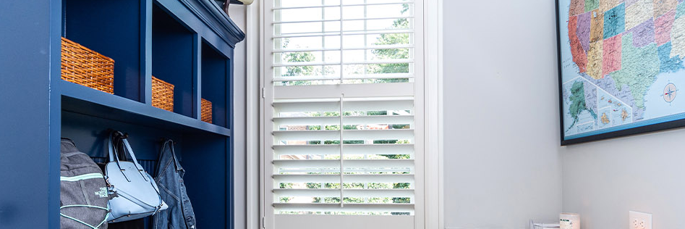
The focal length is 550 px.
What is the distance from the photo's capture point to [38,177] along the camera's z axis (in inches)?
41.3

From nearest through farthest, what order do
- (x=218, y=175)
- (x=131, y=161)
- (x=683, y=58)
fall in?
(x=683, y=58)
(x=131, y=161)
(x=218, y=175)

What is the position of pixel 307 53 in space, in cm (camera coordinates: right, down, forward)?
(-16, -28, 253)

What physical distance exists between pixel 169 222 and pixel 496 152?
4.58 feet

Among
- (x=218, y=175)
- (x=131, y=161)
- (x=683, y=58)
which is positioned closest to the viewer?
(x=683, y=58)

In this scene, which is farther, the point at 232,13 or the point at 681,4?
the point at 232,13

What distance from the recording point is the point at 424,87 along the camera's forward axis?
245 centimetres

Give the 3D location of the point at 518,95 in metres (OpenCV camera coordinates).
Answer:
(0.79, -0.09, 2.43)

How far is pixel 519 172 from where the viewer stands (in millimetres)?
2420

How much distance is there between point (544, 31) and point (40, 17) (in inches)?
80.0

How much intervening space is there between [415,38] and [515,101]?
0.53m

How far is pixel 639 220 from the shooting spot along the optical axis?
172 centimetres

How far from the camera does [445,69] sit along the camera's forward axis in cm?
247

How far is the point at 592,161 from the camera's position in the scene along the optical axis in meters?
2.10

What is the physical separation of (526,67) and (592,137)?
52 cm

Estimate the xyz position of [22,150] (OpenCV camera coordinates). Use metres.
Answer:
(-0.60, 0.07, 1.05)

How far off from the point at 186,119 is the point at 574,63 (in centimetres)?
151

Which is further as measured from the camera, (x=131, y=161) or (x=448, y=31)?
(x=448, y=31)

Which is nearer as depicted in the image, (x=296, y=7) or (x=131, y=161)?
(x=131, y=161)

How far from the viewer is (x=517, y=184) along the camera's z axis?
242 centimetres

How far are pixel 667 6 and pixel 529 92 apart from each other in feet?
3.08

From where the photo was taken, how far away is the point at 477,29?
2470 millimetres

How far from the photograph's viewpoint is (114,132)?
1.73 metres
